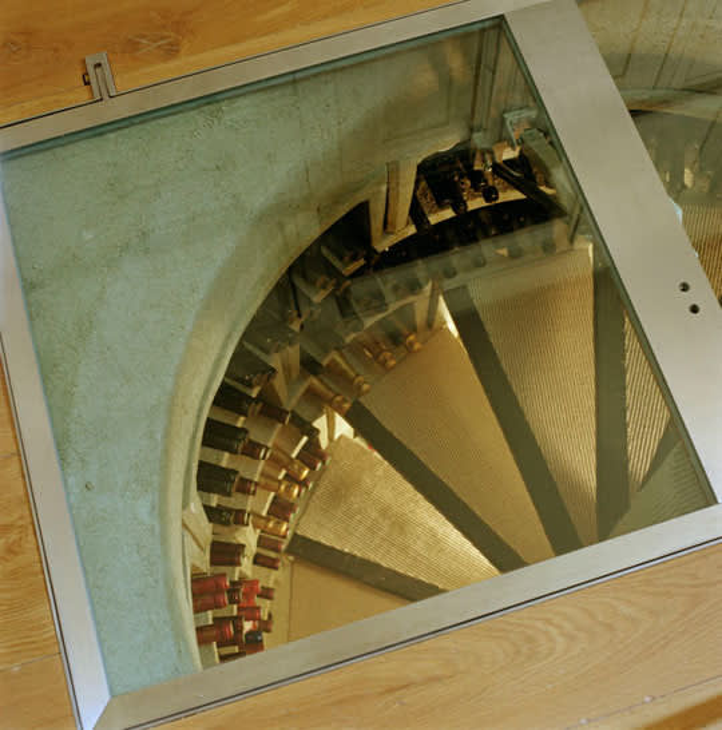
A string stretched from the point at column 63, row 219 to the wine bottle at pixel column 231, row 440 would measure 0.7 m.
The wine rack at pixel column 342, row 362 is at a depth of 2.8 m.
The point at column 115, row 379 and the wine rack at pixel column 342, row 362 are 0.5 m apart.
